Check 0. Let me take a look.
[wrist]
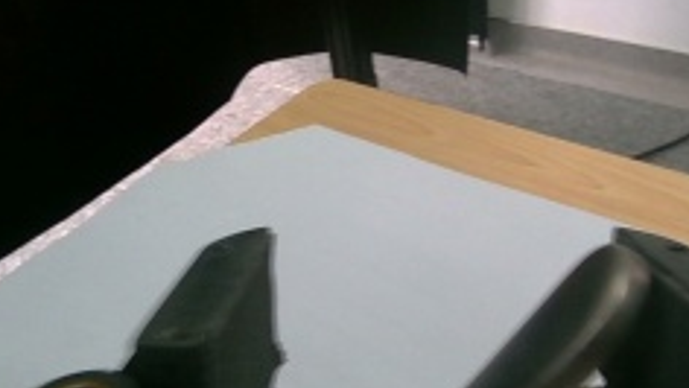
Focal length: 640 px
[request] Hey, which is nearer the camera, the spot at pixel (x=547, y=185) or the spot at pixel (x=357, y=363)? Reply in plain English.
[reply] It's the spot at pixel (x=357, y=363).
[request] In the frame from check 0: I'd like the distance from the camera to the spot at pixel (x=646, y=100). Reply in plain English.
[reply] I'd estimate 162.9 cm.
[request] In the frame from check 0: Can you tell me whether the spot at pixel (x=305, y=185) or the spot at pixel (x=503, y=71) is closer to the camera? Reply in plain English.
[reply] The spot at pixel (x=305, y=185), by the look of it.
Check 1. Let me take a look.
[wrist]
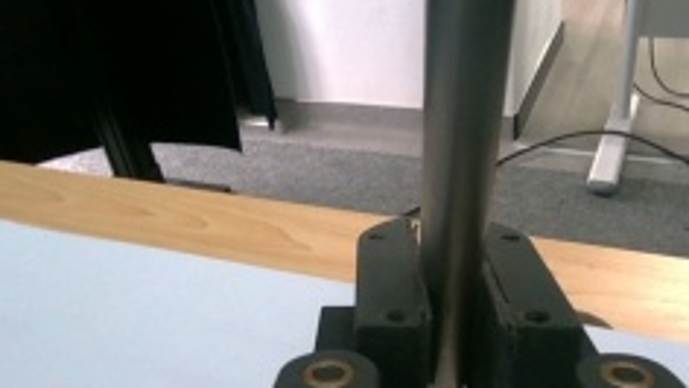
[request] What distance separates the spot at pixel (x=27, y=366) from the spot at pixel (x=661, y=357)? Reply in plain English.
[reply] It's about 31.3 cm.
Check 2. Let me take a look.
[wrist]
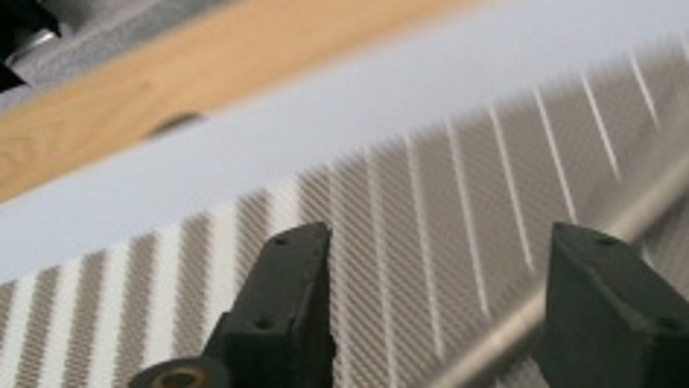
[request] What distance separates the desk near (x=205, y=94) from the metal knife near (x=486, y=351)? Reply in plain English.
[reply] About 18.7 cm.
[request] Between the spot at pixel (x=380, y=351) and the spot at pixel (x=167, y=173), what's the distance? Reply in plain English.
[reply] I'd say 11.7 cm.
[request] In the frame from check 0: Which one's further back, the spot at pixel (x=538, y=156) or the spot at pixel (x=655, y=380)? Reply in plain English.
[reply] The spot at pixel (x=538, y=156) is deeper.
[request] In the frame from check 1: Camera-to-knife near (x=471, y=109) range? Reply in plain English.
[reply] 7.5 cm or so.
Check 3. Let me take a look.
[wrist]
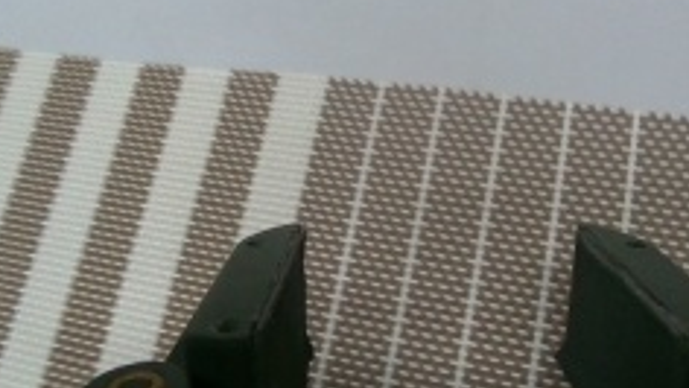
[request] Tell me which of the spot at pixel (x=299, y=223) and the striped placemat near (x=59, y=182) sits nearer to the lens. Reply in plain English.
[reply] the spot at pixel (x=299, y=223)
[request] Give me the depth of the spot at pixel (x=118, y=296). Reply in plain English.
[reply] The spot at pixel (x=118, y=296) sits about 13.3 cm away.
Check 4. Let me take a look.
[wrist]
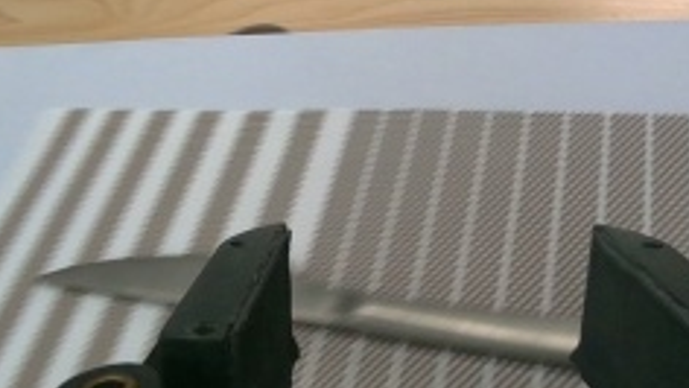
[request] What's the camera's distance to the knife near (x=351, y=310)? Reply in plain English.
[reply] Close to 18.6 cm.
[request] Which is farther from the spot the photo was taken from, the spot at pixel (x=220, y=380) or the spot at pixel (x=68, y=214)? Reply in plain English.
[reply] Farther: the spot at pixel (x=68, y=214)
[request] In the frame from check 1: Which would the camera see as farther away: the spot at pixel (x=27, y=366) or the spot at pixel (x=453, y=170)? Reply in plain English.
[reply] My answer is the spot at pixel (x=27, y=366).
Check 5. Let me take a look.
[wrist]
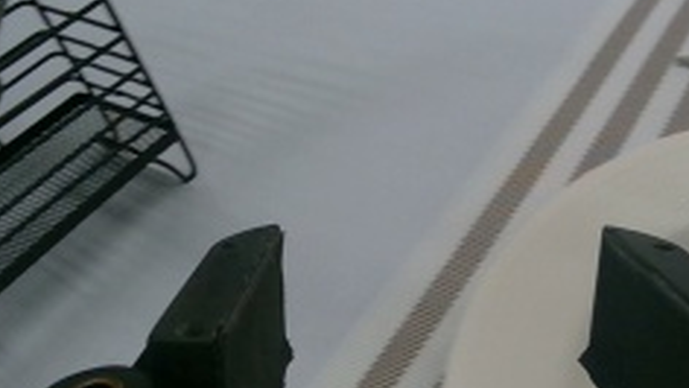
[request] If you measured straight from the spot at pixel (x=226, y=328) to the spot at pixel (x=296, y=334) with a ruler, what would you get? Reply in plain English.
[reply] Around 15.7 cm.
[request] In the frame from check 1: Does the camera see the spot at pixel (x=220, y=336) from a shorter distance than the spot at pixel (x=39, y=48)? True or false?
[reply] true
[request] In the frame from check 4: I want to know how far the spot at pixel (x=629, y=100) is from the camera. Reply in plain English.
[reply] Roughly 20.5 cm.
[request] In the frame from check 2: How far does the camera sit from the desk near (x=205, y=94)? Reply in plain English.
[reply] Maybe 28.6 cm.
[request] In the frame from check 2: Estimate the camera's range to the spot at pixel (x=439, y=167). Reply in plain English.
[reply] I'd say 17.9 cm.
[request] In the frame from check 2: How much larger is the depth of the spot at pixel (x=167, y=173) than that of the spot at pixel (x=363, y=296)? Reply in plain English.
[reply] By about 6.7 cm.
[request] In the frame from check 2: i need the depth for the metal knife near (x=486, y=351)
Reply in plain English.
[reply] I'd estimate 14.5 cm.
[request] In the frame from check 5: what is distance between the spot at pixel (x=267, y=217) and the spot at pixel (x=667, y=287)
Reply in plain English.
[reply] I get 21.2 cm.
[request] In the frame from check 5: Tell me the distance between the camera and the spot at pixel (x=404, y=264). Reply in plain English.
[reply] I'd estimate 23.7 cm.
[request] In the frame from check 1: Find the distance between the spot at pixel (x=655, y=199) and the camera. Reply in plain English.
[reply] About 145.0 cm.
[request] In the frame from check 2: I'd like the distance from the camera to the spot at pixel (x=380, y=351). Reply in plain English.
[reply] 15.8 cm from the camera.
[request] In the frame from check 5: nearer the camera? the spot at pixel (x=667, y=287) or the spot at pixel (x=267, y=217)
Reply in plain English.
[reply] Looks like the spot at pixel (x=667, y=287).
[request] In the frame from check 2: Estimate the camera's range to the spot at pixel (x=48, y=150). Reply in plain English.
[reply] I'd estimate 32.5 cm.
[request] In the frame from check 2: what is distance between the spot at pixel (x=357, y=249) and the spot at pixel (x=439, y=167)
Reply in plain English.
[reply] I'd say 3.3 cm.
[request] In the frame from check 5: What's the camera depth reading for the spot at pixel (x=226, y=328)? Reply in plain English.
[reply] It's roughly 7.3 cm from the lens.
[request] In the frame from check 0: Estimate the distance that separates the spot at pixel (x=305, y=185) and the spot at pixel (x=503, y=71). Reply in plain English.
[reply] About 153.4 cm, straight-line.
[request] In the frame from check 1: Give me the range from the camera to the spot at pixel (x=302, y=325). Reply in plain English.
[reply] The depth is 32.7 cm.
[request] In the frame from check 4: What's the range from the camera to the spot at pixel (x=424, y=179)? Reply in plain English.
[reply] It's 21.0 cm away.
